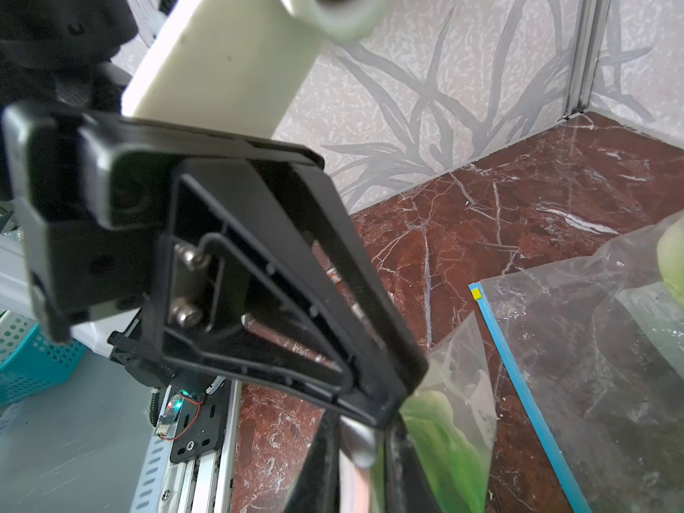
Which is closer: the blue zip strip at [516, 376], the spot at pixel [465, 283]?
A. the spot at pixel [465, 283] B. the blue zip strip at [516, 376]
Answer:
B
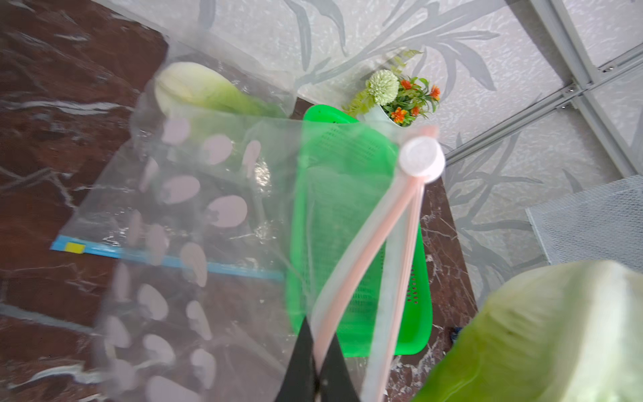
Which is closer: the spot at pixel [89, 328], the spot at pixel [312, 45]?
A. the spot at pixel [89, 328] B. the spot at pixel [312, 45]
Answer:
A
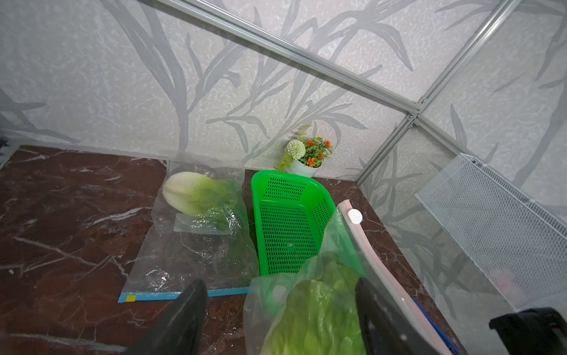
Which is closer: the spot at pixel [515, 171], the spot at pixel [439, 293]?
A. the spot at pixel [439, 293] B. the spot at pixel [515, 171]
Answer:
B
